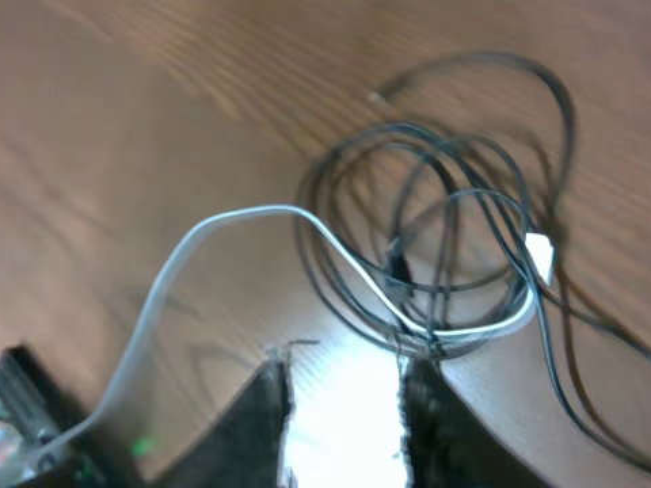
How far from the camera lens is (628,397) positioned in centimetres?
27.2

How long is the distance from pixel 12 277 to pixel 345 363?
1.599 feet

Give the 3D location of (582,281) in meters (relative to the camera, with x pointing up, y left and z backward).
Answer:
(-0.025, -0.171, -0.286)

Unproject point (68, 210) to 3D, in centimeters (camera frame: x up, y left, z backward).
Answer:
(4.0, 31.0, -53.8)

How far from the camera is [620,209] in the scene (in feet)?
0.91

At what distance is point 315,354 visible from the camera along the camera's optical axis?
376 mm

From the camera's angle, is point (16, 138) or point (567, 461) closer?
point (567, 461)

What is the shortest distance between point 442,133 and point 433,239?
8.1 centimetres

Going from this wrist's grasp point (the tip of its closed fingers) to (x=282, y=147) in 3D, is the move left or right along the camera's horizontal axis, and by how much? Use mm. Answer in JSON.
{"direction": "left", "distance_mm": 41}

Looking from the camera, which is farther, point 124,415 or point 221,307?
point 124,415

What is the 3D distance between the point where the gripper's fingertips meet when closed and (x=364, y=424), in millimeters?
283

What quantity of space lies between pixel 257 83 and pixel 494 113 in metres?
0.22

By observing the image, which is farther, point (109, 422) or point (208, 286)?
point (109, 422)

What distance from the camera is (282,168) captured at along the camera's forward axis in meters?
0.40

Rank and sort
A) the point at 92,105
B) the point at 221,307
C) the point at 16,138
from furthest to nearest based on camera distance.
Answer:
the point at 16,138, the point at 92,105, the point at 221,307

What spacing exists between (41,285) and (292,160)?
15.21 inches

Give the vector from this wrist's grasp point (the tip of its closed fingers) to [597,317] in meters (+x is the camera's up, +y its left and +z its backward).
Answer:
(-0.014, -0.175, -0.186)

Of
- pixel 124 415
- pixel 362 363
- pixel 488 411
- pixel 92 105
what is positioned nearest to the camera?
pixel 488 411

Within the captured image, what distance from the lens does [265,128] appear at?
40.9cm

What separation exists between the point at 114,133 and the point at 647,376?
21.40 inches

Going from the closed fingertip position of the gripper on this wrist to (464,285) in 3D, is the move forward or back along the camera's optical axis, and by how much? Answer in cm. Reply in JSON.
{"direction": "forward", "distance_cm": 22.6}

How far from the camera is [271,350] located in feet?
1.30

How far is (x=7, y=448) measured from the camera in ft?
1.73

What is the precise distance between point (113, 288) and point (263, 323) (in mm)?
206

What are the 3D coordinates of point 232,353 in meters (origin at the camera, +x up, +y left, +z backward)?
(-0.102, 0.087, -0.416)

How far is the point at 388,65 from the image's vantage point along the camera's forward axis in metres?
0.36

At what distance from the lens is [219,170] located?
0.43 metres
